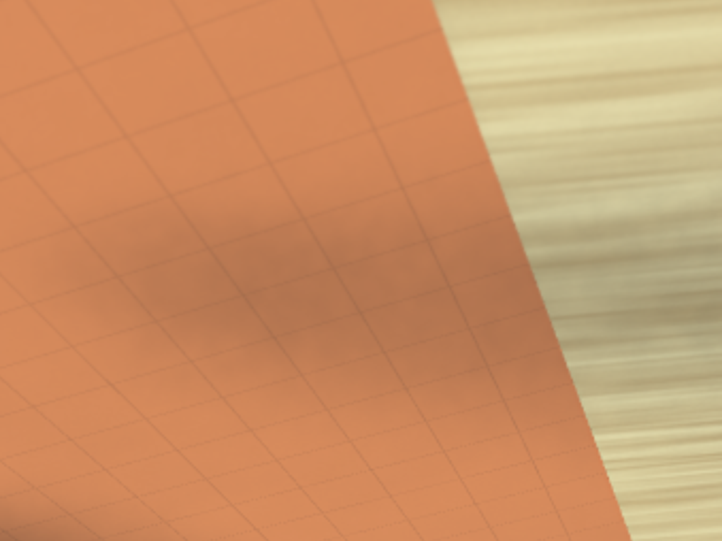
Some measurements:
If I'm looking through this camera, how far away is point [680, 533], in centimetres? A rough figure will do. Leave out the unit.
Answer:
29
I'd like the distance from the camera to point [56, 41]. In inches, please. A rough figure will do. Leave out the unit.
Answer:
6
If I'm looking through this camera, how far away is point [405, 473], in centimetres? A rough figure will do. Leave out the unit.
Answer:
25
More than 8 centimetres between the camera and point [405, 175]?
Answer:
yes
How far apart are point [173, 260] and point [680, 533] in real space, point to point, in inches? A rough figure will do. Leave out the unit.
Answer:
6
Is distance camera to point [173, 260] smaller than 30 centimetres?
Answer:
yes
